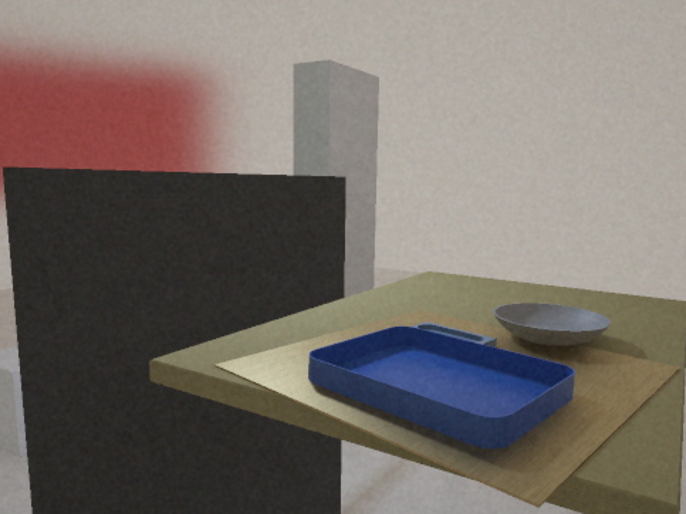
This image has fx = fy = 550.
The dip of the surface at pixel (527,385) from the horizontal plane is 2°.
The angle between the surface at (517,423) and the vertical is 0°.
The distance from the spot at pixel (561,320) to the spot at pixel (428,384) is 32.2 cm.
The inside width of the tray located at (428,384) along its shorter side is 17.0 cm.
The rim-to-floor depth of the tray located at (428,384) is 2.5 cm.
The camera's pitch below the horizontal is 8°.
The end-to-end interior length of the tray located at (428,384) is 23.4 cm.
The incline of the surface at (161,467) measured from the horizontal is 90°.
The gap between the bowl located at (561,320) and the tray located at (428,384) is 9.2 cm.
